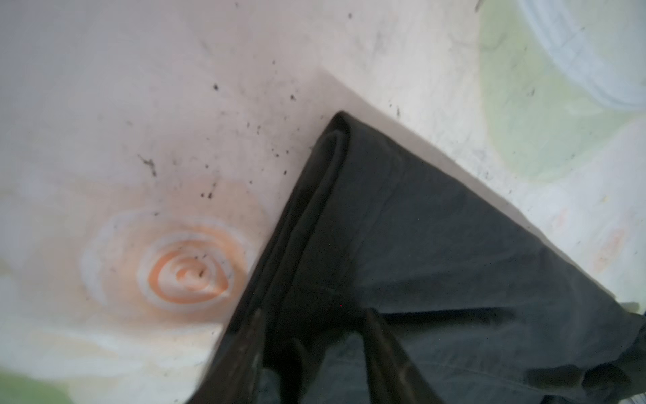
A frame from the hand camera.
Along the gripper's own axes, the cloth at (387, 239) is offset from the fingertips by three centimetres to the right, three centimetres up and two centimetres forward.
